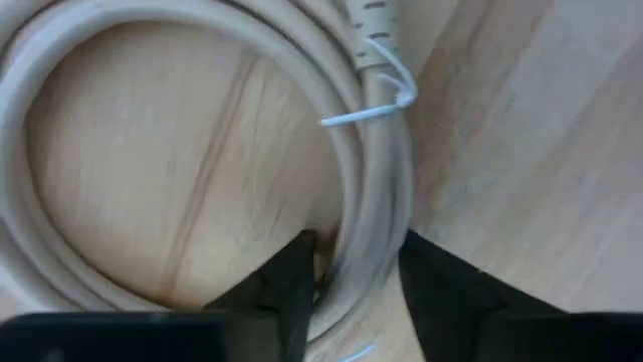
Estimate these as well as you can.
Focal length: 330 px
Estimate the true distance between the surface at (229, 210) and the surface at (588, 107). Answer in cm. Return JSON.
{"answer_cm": 9.7}
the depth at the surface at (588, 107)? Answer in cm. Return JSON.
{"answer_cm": 7.8}
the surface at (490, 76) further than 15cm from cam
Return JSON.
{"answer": false}
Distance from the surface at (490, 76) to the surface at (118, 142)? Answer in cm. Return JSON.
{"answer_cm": 9.8}
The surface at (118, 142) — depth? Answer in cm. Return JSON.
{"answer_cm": 8.9}
